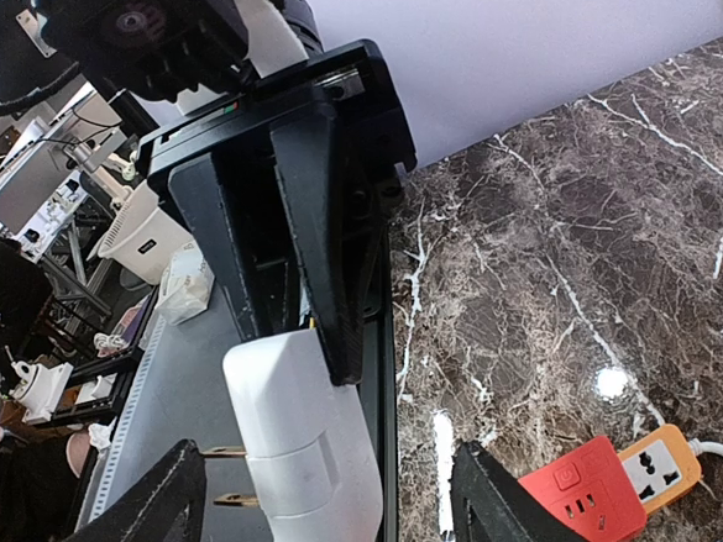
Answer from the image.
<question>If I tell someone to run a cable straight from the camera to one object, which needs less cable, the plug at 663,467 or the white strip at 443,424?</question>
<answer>the plug</answer>
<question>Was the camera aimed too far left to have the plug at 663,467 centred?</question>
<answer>yes</answer>
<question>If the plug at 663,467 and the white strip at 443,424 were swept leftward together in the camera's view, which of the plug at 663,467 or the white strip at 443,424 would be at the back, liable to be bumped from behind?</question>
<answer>the plug</answer>
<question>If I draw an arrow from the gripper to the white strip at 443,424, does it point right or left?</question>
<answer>right</answer>
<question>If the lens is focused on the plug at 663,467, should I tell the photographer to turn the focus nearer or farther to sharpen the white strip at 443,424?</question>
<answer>farther</answer>
